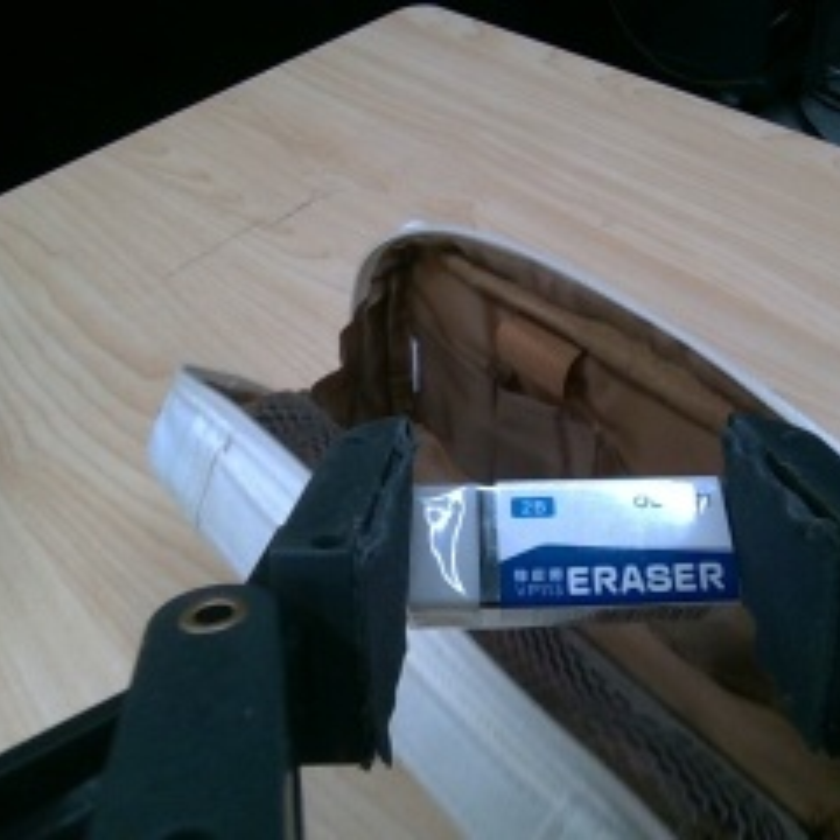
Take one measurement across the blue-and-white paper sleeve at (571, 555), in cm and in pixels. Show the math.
Real span: about 1.6 cm
Edges: (569, 481), (574, 618)
Apparent span = sqrt((574 - 569)^2 + (618 - 481)^2) = 137 px
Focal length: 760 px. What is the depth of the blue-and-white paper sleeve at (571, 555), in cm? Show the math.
Depth = focal length * real span / apparent span = 760 * 1.6 / 137 = 8.9 cm
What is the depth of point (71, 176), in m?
0.459
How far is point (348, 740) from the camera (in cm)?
7.2
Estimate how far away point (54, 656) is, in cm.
25.8
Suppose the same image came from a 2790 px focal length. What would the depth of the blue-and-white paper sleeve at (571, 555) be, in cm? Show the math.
Depth = focal length * real span / apparent span = 2790 * 1.6 / 137 = 32.6 cm
